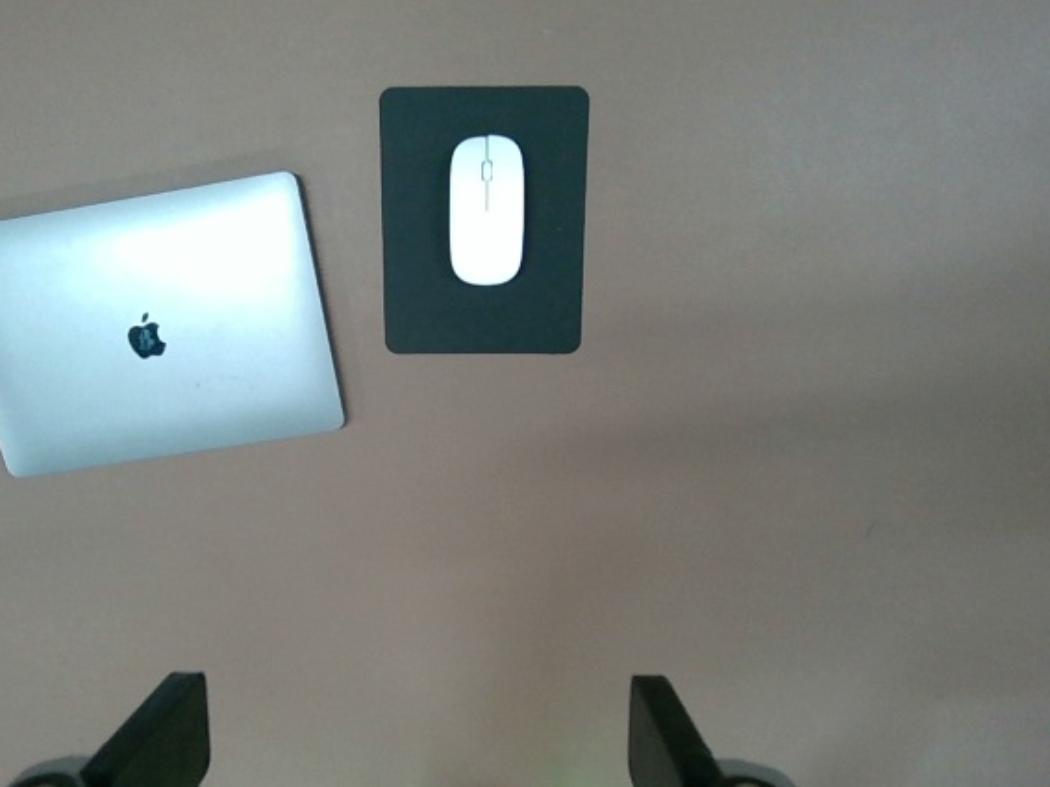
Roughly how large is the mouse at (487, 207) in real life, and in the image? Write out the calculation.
True size ~ 11.3 cm
Opposite edges: (487, 136), (487, 284)
Apparent size = 284 - 136 = 148 px
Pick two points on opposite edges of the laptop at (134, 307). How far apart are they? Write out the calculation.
True size ~ 21.2 cm
Opposite edges: (116, 200), (160, 454)
Apparent size = sqrt((160 - 116)**2 + (454 - 200)**2) = 258 px
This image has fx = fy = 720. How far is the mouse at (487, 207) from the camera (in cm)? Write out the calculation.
Distance = focal length * true size / apparent size = 720 * 11.3 / 148 = 55.0 cm
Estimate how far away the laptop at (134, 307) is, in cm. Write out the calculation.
Distance = focal length * true size / apparent size = 720 * 21.2 / 258 = 59.2 cm
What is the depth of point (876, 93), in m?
0.56
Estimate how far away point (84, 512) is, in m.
0.65
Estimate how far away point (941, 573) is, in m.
0.66
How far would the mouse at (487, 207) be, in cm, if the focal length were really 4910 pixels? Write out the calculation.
Distance = focal length * true size / apparent size = 4910 * 11.3 / 148 = 374.9 cm
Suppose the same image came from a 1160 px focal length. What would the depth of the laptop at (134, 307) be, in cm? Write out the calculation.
Distance = focal length * true size / apparent size = 1160 * 21.2 / 258 = 95.3 cm
